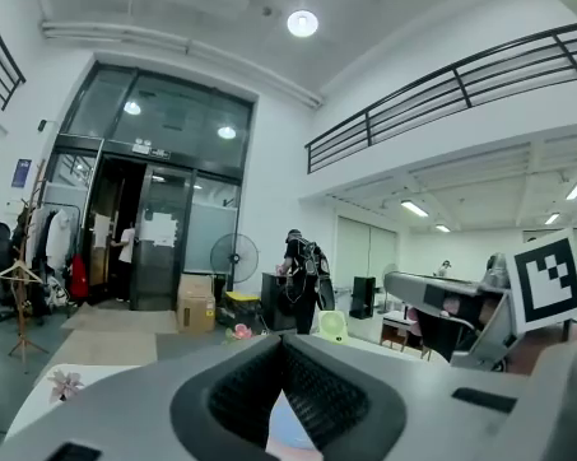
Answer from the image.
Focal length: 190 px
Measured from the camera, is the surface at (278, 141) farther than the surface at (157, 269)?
Yes
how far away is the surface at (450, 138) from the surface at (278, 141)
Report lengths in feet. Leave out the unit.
11.3
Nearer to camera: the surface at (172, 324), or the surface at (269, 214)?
surface at (172, 324)
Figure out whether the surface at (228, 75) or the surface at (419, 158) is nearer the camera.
surface at (419, 158)
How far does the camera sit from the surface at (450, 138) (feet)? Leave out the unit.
6.4
